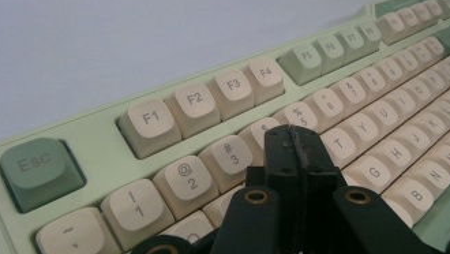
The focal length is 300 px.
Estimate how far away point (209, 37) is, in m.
0.20
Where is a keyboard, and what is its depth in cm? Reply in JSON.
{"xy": [124, 175], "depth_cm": 10.3}
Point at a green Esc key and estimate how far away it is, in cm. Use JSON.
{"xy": [44, 176], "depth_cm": 8.8}
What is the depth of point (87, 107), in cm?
14.8
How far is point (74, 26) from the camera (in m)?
0.17
